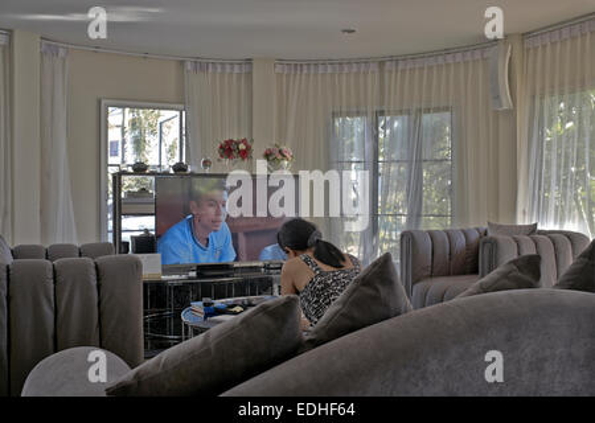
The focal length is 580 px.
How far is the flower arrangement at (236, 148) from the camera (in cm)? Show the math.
Edge pixels: (217, 150), (252, 149)
Actual size ~ 33.9 cm
Apparent size = sqrt((252 - 217)**2 + (150 - 149)**2) = 35 px
Depth = focal length * actual size / apparent size = 580 * 33.9 / 35 = 561.8 cm
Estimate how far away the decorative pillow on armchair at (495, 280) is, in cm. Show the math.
Edge pixels: (455, 296), (539, 286)
Actual size ~ 24.7 cm
Apparent size = sqrt((539 - 455)**2 + (296 - 286)**2) = 85 px
Depth = focal length * actual size / apparent size = 580 * 24.7 / 85 = 168.5 cm
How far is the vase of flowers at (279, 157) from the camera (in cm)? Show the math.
Edge pixels: (262, 157), (293, 157)
Actual size ~ 31.2 cm
Apparent size = 293 - 262 = 31 px
Depth = focal length * actual size / apparent size = 580 * 31.2 / 31 = 583.7 cm
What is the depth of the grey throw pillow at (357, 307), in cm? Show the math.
Edge pixels: (304, 345), (410, 305)
Actual size ~ 28.4 cm
Apparent size = sqrt((410 - 304)**2 + (345 - 305)**2) = 113 px
Depth = focal length * actual size / apparent size = 580 * 28.4 / 113 = 145.8 cm
